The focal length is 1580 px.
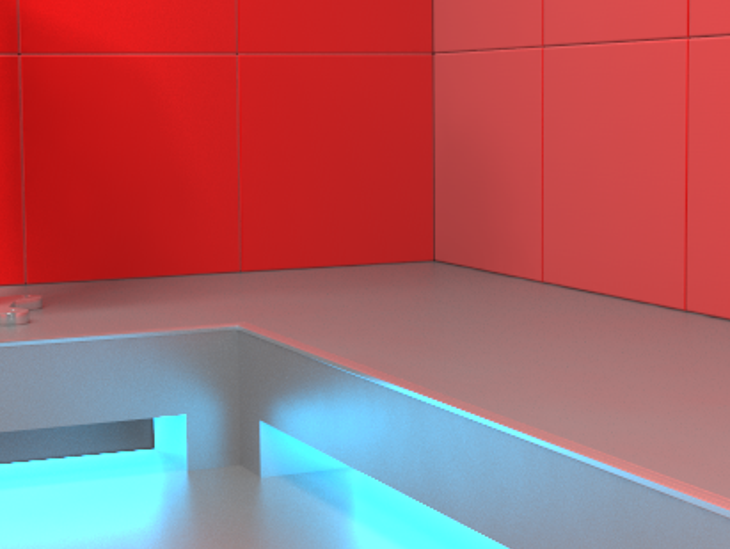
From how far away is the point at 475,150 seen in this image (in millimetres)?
3611

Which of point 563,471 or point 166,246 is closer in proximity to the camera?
point 563,471

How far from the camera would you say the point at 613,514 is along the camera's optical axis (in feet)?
5.68

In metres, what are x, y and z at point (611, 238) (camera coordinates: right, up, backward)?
(0.49, 0.07, -3.13)

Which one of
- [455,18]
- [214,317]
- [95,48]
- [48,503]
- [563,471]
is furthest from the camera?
[455,18]

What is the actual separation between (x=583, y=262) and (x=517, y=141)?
14.0 inches

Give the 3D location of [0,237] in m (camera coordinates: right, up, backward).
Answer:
(-0.79, 0.08, -3.38)

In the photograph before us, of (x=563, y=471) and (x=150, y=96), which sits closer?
(x=563, y=471)

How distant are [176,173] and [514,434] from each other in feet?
5.82

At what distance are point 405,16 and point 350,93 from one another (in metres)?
0.23

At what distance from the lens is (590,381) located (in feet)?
7.34

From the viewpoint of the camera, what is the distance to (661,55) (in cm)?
294

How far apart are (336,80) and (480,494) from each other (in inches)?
72.2

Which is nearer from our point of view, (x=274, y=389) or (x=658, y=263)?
(x=274, y=389)

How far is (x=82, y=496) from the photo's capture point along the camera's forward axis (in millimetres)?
2593

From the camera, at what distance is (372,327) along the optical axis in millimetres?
2754

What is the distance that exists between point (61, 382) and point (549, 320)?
866 mm

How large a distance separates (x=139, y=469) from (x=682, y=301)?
1039mm

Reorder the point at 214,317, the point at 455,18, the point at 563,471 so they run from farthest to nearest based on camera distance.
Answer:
the point at 455,18 → the point at 214,317 → the point at 563,471

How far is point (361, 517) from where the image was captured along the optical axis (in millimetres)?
2461

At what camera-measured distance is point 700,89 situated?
2.85 m

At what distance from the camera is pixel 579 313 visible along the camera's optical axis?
2.91 m

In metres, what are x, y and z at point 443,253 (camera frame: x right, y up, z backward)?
(0.19, 0.05, -3.78)
